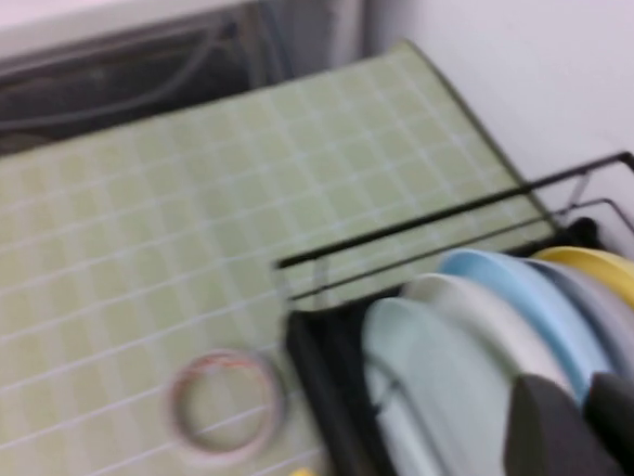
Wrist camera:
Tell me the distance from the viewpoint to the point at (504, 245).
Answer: 24.1 in
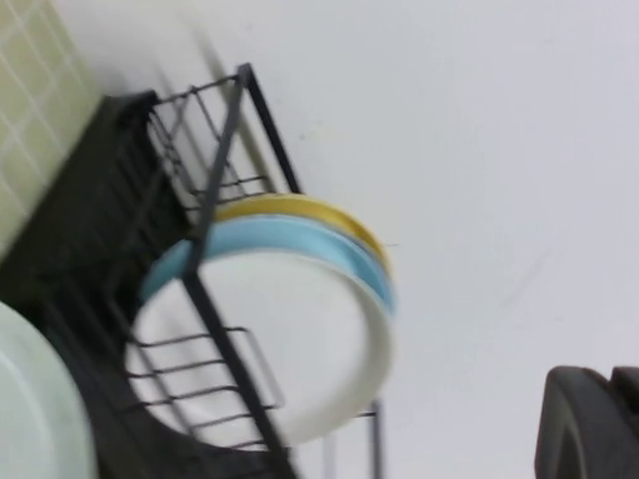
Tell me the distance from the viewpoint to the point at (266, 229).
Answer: 20.2 in
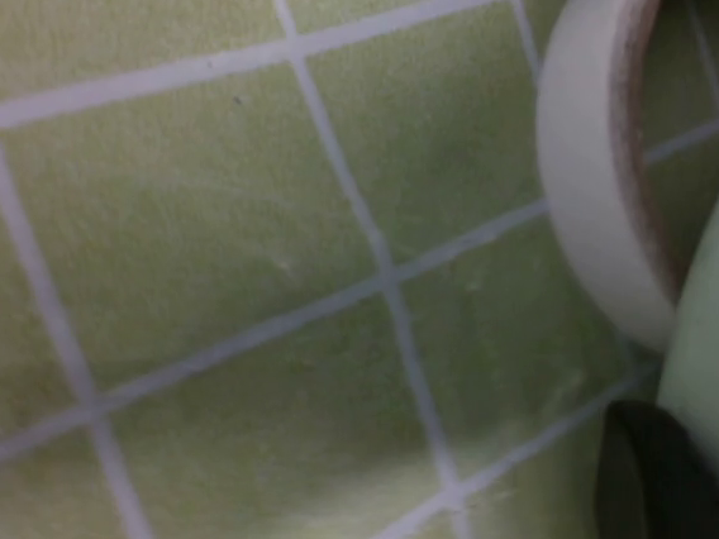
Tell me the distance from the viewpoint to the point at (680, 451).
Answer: 3.7 in
